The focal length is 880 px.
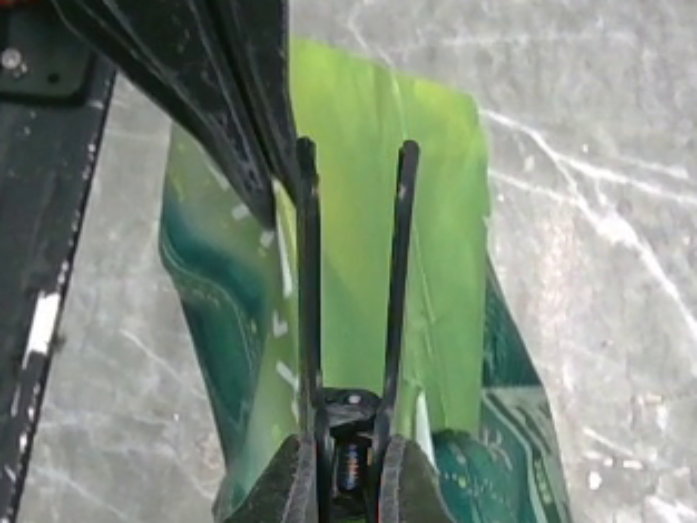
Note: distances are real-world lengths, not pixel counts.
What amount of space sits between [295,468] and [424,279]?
0.155 meters

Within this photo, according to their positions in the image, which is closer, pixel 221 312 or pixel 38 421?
pixel 221 312

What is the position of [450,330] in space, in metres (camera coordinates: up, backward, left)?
(-0.022, -0.274, -0.032)

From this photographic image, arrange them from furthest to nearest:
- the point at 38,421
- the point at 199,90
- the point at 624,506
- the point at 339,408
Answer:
the point at 38,421
the point at 624,506
the point at 199,90
the point at 339,408

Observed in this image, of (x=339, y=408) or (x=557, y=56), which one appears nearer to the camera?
(x=339, y=408)

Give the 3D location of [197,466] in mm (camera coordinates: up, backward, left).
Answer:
(-92, -390, 68)

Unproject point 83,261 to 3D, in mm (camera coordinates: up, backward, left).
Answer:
(-1, -433, 129)

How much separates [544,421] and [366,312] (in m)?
0.120

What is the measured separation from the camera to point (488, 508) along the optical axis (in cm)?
27.0

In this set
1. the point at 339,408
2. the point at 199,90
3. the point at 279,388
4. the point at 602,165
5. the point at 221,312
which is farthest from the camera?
the point at 602,165

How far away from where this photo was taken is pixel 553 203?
42.8 centimetres

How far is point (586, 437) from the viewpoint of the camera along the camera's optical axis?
38.3cm

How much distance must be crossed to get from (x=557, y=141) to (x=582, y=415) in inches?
5.51

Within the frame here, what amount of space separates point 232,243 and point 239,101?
74mm

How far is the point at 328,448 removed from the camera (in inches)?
5.64

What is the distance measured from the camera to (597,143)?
17.30 inches

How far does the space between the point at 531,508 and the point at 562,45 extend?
270 mm

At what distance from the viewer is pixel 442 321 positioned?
272 mm

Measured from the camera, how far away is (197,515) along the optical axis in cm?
38.1

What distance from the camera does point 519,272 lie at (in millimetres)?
416

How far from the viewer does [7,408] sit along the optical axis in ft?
1.332

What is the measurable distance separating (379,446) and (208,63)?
94mm
